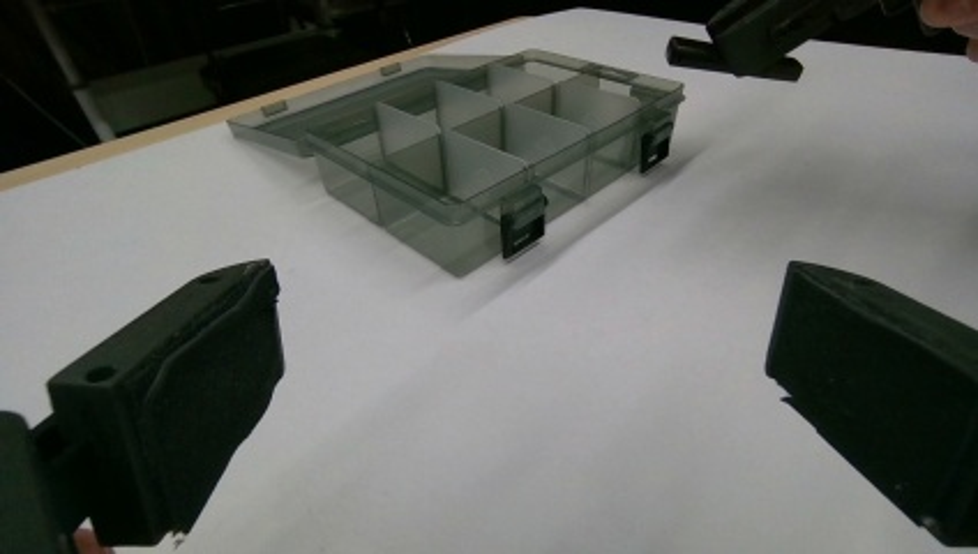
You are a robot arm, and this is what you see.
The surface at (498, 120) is 4cm above the tabletop.
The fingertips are 7cm off the tabletop.
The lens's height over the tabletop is 15cm.
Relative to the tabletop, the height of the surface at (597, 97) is 4cm.
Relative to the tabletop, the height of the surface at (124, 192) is 0cm.
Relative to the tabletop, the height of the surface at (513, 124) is 3cm.
